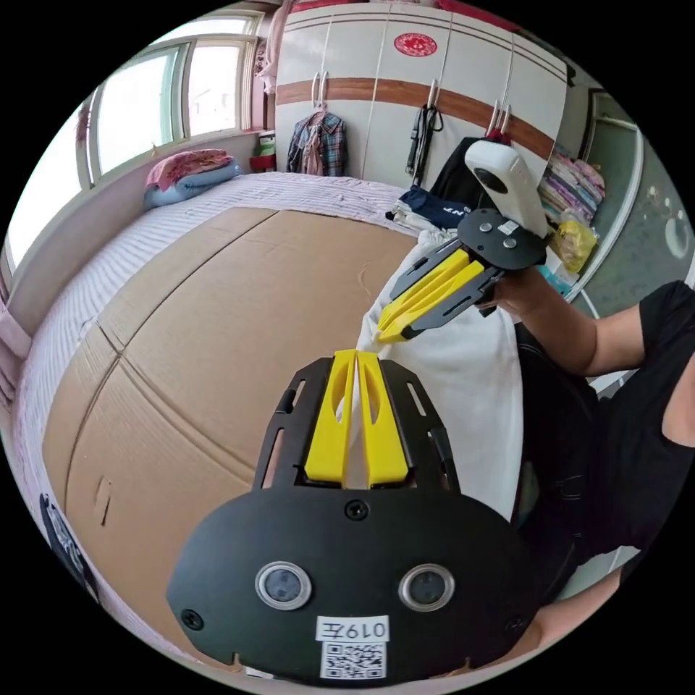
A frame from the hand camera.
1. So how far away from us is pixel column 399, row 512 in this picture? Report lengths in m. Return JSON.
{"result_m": 0.046}
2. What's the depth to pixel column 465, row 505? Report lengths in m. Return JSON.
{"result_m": 0.045}
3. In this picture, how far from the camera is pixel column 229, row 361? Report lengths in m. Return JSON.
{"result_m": 0.339}
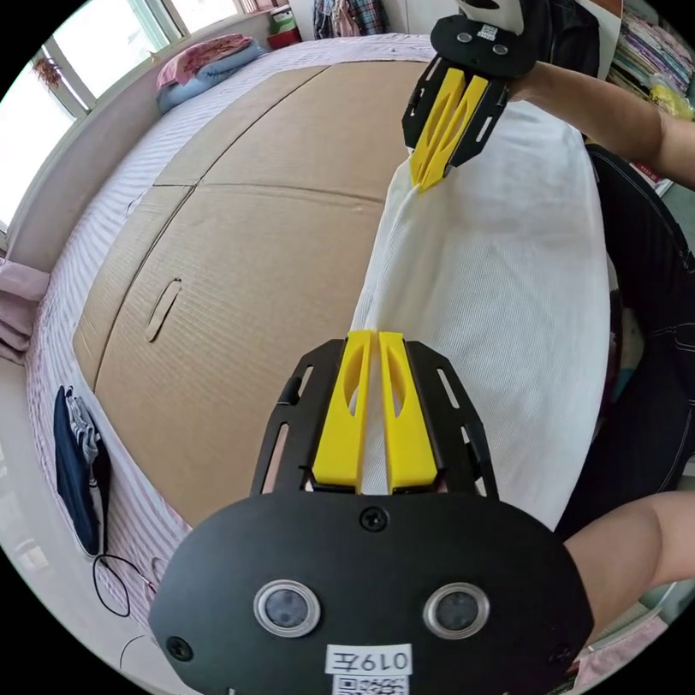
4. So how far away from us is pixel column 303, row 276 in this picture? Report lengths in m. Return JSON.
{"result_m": 0.316}
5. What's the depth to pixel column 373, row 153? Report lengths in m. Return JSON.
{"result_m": 0.346}
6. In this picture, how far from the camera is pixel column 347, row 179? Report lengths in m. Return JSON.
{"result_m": 0.342}
